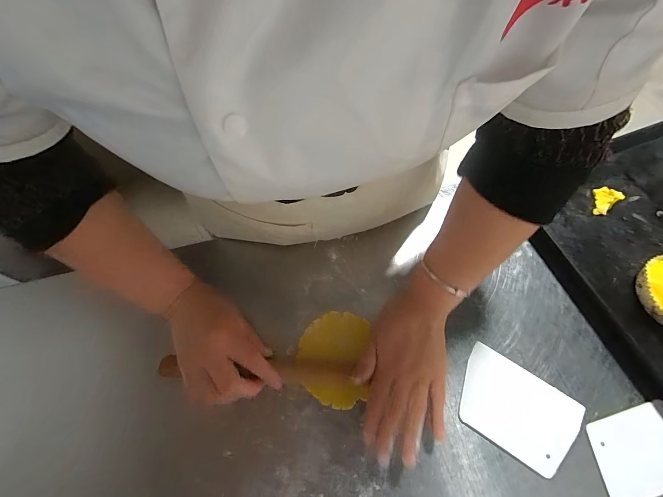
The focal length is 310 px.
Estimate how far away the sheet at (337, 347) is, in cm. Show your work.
Edge pixels: (333, 311), (333, 409)
True size ≈ 12.0 cm
Size in the image = 409 - 311 = 98 px
Depth = focal length · true size / size in the image = 310 · 12.0 / 98 = 38.0 cm
